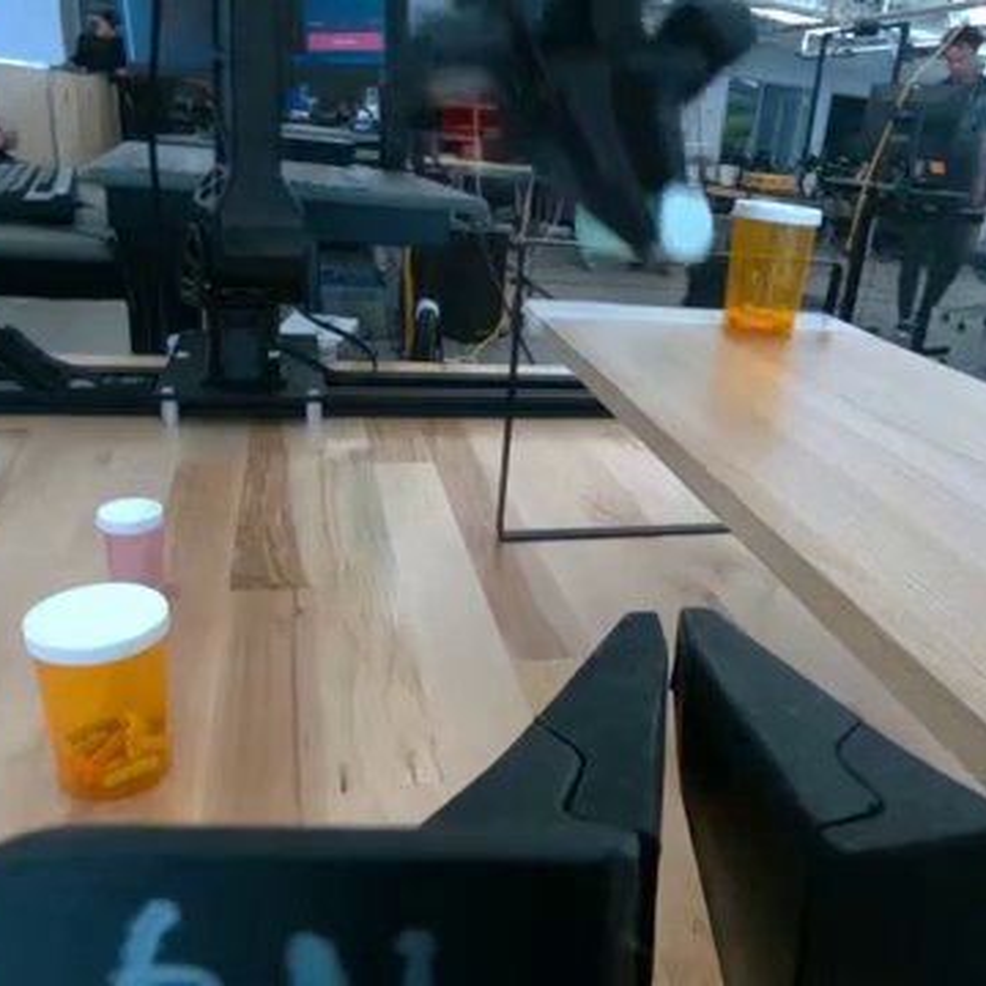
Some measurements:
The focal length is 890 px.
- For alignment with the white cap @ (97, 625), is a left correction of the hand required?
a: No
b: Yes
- b
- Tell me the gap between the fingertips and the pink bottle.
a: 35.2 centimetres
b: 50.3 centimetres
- a
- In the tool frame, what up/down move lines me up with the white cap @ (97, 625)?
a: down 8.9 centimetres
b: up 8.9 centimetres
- a
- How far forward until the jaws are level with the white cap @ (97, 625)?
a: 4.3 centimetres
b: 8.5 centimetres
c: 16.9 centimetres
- c
